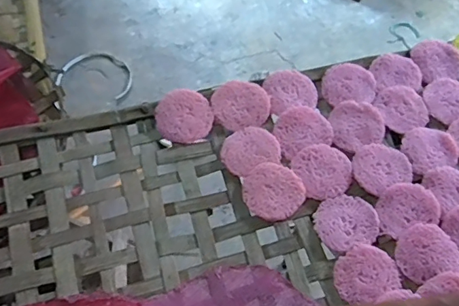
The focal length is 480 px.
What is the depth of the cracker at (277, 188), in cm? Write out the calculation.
Endpoints: (242, 192), (306, 192)
Real size: about 8.2 cm
Size in the image = 306 - 242 = 64 px
Depth = focal length * real size / size in the image = 480 * 8.2 / 64 = 61.5 cm
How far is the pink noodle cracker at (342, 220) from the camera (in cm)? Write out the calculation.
Endpoints: (315, 232), (377, 212)
Real size: about 8.0 cm
Size in the image = sqrt((377 - 315)^2 + (232 - 212)^2) = 65 px
Depth = focal length * real size / size in the image = 480 * 8.0 / 65 = 59.1 cm
